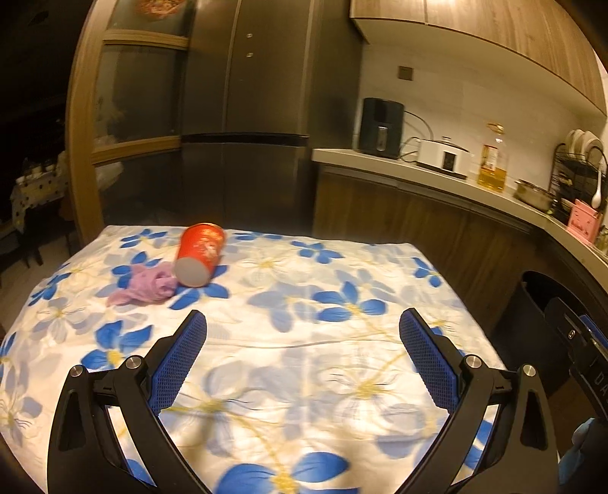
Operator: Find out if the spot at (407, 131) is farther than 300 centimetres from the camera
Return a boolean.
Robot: False
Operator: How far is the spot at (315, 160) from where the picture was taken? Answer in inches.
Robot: Maybe 33.8 inches.
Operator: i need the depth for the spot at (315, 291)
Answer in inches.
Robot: Somewhere near 12.4 inches.
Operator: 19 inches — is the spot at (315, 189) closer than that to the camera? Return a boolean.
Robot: False
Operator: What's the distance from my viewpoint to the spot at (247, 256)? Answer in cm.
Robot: I'd estimate 37.7 centimetres.
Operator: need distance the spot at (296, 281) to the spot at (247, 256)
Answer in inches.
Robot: About 3.9 inches apart.
